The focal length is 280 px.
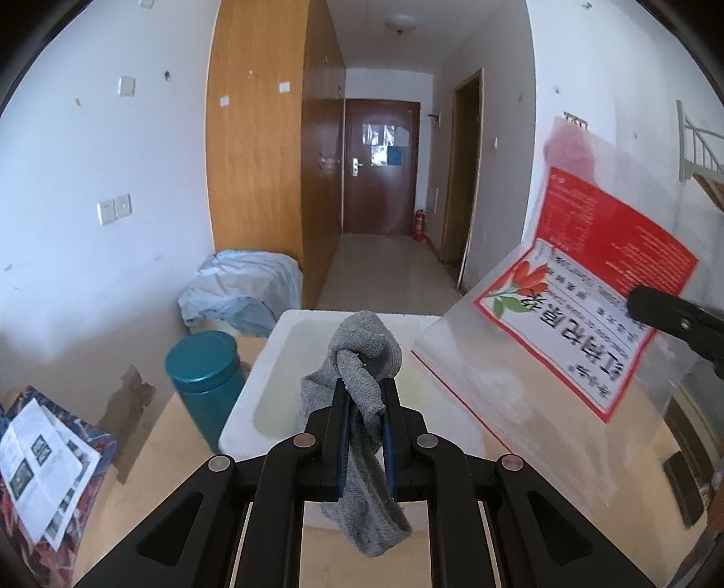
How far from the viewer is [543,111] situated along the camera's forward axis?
0.970 meters

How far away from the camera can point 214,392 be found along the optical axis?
0.783 feet

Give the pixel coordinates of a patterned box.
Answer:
(98, 443)

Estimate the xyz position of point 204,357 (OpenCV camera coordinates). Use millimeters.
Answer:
(-163, 43, 250)

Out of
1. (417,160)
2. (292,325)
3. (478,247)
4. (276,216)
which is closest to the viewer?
(292,325)

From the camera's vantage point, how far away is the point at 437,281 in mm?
2597

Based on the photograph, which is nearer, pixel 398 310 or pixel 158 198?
pixel 158 198

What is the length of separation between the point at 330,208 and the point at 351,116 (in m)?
1.735

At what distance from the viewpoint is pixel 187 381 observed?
221 millimetres

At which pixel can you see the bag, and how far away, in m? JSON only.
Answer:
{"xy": [569, 308], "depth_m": 0.115}

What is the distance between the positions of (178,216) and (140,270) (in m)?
0.382

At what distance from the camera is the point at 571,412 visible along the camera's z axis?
0.098 meters

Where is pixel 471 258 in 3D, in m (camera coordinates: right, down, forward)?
(0.895, -0.470, 2.153)

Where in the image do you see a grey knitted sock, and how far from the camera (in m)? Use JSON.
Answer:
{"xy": [362, 362], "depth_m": 0.115}

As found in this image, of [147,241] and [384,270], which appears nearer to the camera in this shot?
[147,241]

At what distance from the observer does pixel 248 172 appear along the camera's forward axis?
51.67 inches

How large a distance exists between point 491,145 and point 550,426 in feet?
7.020

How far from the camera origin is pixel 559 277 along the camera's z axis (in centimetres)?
12.4

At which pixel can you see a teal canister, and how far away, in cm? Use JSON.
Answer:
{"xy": [203, 376], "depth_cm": 22.7}

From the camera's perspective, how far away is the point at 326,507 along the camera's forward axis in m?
0.103

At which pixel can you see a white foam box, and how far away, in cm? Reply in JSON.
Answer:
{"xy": [272, 362], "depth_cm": 22.6}

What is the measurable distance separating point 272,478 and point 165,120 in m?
1.499
